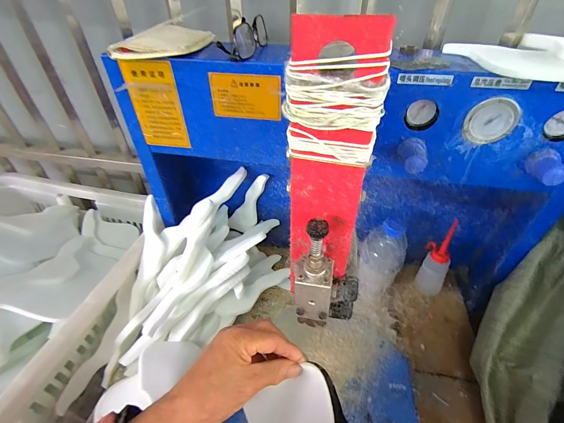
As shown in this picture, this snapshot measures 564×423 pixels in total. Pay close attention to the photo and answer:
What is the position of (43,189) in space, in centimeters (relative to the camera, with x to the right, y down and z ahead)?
(-65.2, -6.1, 78.4)

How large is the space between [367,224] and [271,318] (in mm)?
283

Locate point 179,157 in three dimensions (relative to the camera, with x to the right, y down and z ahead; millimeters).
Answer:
(-238, -125, 670)

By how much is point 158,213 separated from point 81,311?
0.694 feet

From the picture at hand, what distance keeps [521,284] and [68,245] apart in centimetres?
84.9

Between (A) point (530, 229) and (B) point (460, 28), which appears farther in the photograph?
(B) point (460, 28)

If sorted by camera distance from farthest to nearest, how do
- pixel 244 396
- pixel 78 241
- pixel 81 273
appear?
1. pixel 78 241
2. pixel 81 273
3. pixel 244 396

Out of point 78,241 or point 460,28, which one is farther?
point 78,241

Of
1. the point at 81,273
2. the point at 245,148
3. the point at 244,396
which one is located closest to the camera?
the point at 244,396

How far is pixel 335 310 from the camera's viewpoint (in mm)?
314

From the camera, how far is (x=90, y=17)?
1.744 ft

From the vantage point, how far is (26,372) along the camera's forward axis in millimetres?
403

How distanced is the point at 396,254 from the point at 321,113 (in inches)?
16.81

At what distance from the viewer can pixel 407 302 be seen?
60.3 centimetres

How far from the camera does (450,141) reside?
381 mm

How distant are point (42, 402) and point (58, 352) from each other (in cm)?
13.3

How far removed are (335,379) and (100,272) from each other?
1.671 feet

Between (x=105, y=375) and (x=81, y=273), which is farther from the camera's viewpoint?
(x=81, y=273)

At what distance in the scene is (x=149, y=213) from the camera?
23.23 inches

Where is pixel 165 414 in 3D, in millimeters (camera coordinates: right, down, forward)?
(-103, 179, 253)

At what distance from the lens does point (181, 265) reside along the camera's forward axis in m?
0.51

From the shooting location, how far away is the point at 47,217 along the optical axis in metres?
0.65

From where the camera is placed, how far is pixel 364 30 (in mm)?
165
